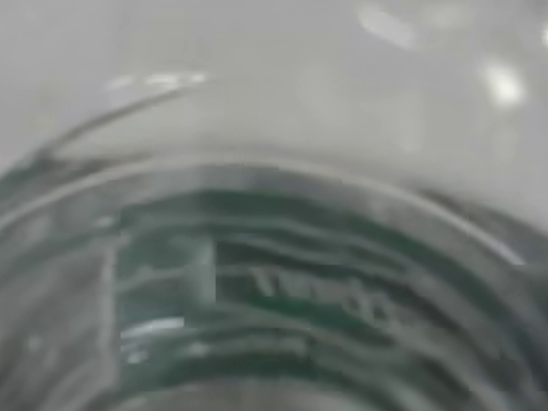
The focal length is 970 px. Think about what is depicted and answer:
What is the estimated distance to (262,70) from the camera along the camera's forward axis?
34.3 centimetres

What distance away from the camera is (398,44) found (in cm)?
37.0

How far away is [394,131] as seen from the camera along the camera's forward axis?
12.35 inches

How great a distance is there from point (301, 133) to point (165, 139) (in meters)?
0.044

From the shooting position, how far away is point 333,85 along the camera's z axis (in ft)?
1.107

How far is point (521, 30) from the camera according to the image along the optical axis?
0.390 meters

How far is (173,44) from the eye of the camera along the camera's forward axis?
35.3 centimetres

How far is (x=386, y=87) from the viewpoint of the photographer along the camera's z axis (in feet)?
1.113

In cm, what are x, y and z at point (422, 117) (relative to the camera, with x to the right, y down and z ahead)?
(4.9, -2.9, 32.2)

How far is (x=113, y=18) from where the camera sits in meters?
0.367

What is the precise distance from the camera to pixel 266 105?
0.322 metres

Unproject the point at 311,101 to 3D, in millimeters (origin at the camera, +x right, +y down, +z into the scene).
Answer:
(13, -35, 327)

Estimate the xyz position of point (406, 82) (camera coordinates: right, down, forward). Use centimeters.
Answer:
(4.7, -4.4, 34.3)
